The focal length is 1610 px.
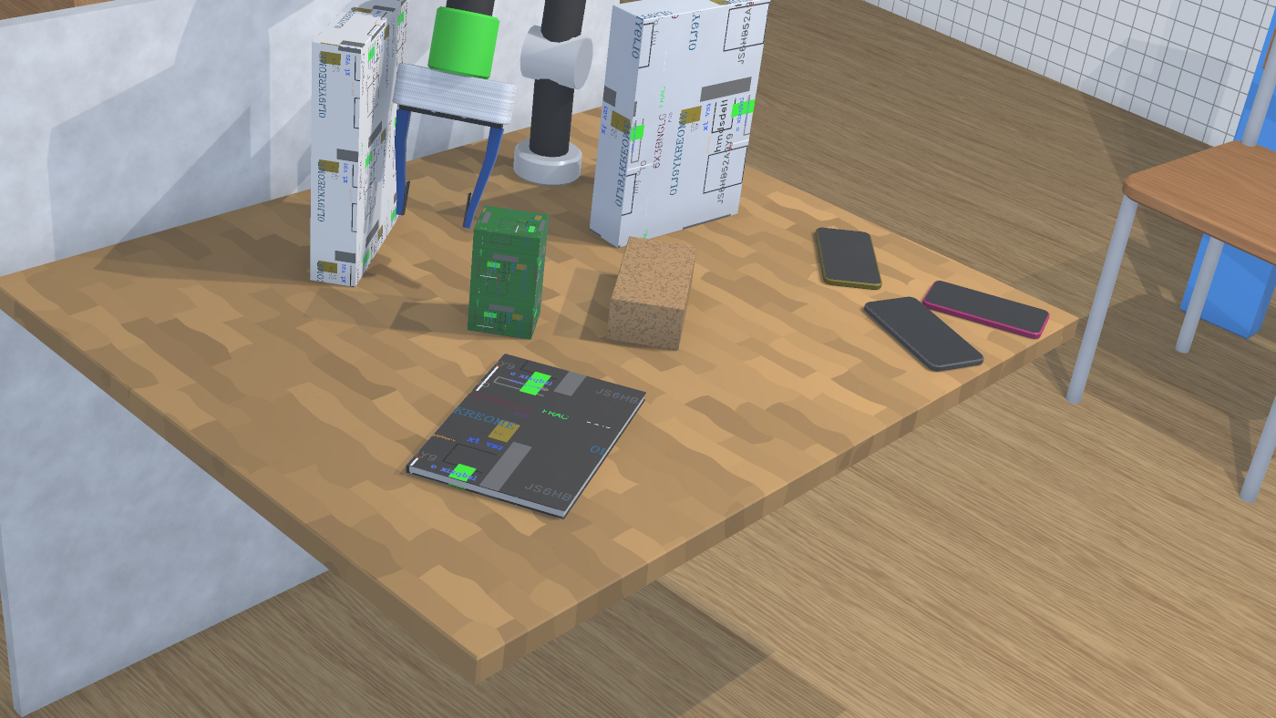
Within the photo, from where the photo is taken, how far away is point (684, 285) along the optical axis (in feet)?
5.952

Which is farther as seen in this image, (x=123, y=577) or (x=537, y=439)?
(x=123, y=577)

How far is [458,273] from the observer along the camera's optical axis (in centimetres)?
189.3

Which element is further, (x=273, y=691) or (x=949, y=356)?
(x=273, y=691)

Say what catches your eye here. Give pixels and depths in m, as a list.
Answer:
- book [529, 435]: 1.594 m

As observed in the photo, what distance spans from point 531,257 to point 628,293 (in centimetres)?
12.3

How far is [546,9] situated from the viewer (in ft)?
6.735

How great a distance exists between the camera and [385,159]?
1881mm

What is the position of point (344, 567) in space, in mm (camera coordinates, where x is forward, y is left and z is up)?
(1421, 258, -183)

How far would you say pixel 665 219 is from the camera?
203.1 centimetres

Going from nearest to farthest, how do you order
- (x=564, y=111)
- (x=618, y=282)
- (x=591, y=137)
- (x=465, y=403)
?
(x=465, y=403) < (x=618, y=282) < (x=564, y=111) < (x=591, y=137)

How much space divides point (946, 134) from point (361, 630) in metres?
2.480

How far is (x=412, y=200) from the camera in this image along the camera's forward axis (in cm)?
204.9

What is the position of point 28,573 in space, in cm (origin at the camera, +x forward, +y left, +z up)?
(199.8, 75.5, -26.6)

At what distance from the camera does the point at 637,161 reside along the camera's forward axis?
1.949 m

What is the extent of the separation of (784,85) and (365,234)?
275.0 centimetres

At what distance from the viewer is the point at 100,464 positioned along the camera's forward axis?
79.08 inches

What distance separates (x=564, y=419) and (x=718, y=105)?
1.827ft
